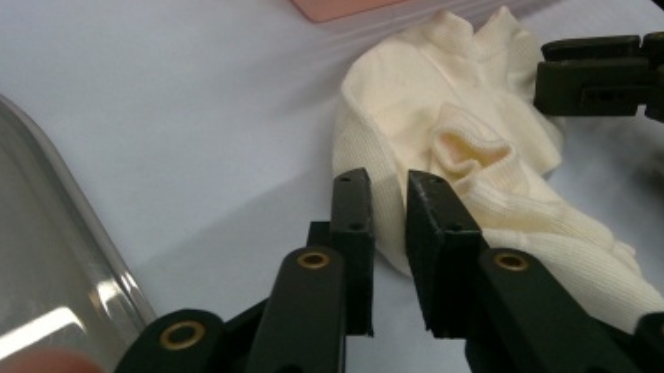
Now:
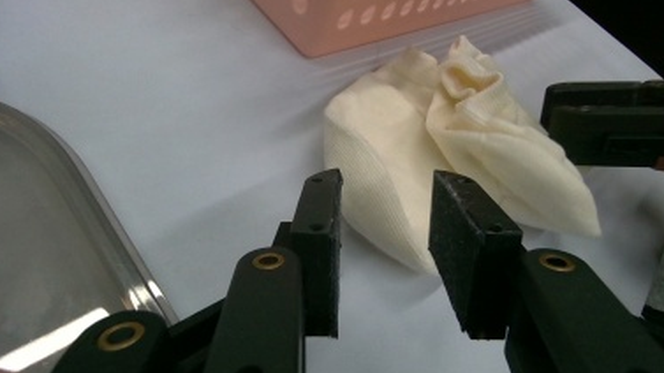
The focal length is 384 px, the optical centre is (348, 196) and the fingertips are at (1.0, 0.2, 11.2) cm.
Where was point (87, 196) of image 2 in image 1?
[55, 182]
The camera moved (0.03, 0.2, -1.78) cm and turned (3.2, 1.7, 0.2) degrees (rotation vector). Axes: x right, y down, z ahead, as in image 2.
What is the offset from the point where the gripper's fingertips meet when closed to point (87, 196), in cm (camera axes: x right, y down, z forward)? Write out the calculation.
Match in image 1: (55, 182)
Lens distortion: small
With the camera's turn undone = (55, 182) rotated by (-3.2, -1.7, -0.2) degrees = (37, 204)
Parallax in x = 37 − 87 = -50 px
Pixels from centre = 37 − 348 = -311 px
Depth = (focal length × move right − pixels from centre × move ahead) ÷ parallax = (384 × 0.03 − (-311) × (-1.78)) ÷ (-50) = (11.52 − 553.58) ÷ (-50) = -542.06 ÷ (-50) = 10.8 cm
Right of the camera = (x − centre x) × depth ÷ focal length = (87 − 348) × 10.8 ÷ 384 = -7.3 cm
Down from the camera = (y − centre y) × depth ÷ focal length = (196 − 196) × 10.8 ÷ 384 = 0.0 cm
Offset = (right, down, depth) − fingertips = (-7.3, 0.0, 10.8) − (1.0, 0.2, 11.2) = (-8.3, -0.2, -0.4) cm
Would the fingertips close on that exact spot? no
